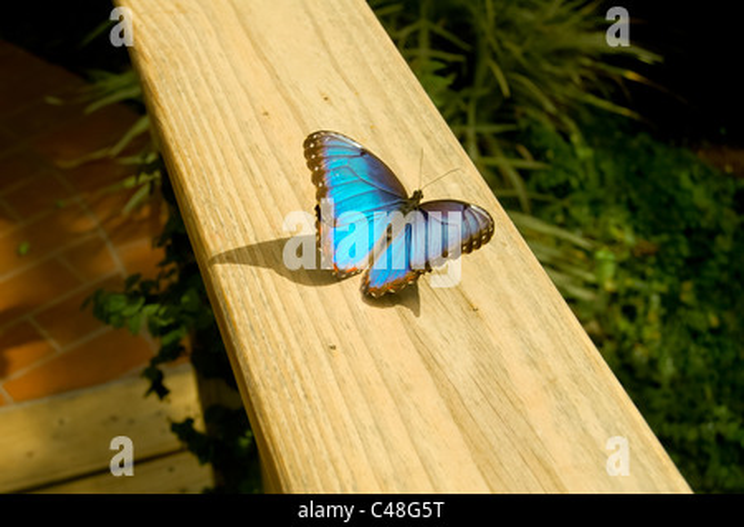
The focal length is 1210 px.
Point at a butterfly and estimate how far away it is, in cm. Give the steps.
Pixel: (382, 218)
Edge pixels: (305, 157), (455, 258)
Span in the image = √((455 − 305)² + (258 − 157)²) = 181 px
Real span ≈ 9.0 cm
Depth = focal length × real span / span in the image = 1210 × 9.0 / 181 = 60.2 cm
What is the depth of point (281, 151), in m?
0.592
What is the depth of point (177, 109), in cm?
59.5
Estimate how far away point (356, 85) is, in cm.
62.0
